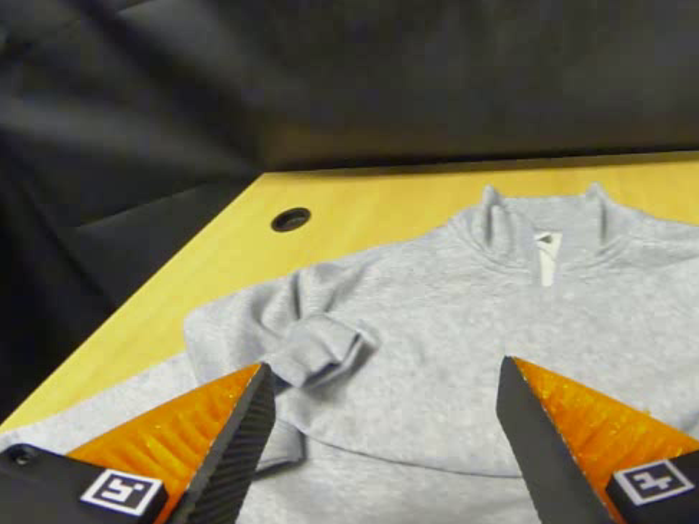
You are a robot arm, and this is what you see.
The black cloth wall at pixel (464, 40) closer than the garment at pixel (464, 372)?
A) Yes
B) No
B
How long would a straight line from the garment at pixel (464, 372) to point (381, 185) be?
A) 14.1 cm
B) 34.3 cm
C) 22.0 cm
B
checking depth order, point (607, 247) or point (353, 488) nearer the camera?
A) point (353, 488)
B) point (607, 247)
A
how far between point (218, 246) and the black cloth wall at pixel (464, 40)
A) 23.8 cm
B) 40.5 cm
C) 117.0 cm
D) 68.9 cm
B
